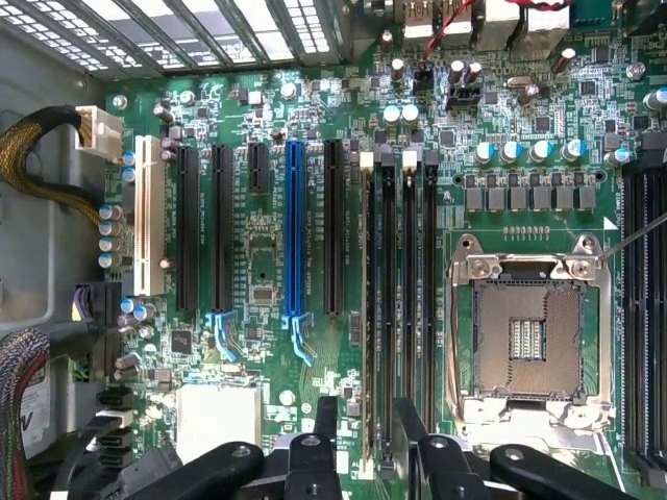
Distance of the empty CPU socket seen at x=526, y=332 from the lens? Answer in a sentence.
Relative to the camera, the empty CPU socket seen at x=526, y=332 sits at a depth of 7.9 inches.
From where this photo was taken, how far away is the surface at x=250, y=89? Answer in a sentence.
The z-distance from the camera to the surface at x=250, y=89 is 8.9 inches.
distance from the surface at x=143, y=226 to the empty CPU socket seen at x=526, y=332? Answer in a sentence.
Between the surface at x=143, y=226 and the empty CPU socket seen at x=526, y=332, the distance is 8.1 inches.
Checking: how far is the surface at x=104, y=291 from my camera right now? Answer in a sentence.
The depth of the surface at x=104, y=291 is 8.8 inches.
